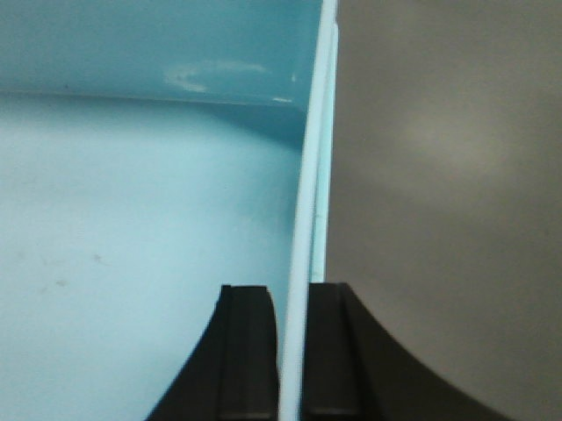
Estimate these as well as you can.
Operator: Is point [54, 117] in excess of 0.11 m from the lens? Return a boolean.
Robot: True
Operator: Estimate the true distance between the light blue bin at [133, 194] and point [54, 117].
Robot: Roughly 0.062 m
Operator: Checking: how far is point [239, 53] from my camera right now?
Robot: Roughly 0.217 m
Operator: Which one is closer to the lens, point [392, 347] or the light blue bin at [133, 194], in this image?
Robot: Point [392, 347]
Operator: What's the depth of point [104, 17] in this frame?
Robot: Roughly 0.207 m
Operator: If I drew a straight line from point [104, 17] to point [284, 272], how long would it be?
Robot: Roughly 0.147 m
Operator: Give me the direct distance from point [239, 53] to point [392, 347].
Robot: Roughly 0.172 m
Operator: How far into the scene is point [209, 27], counting from the camera?
Robot: Roughly 0.207 m
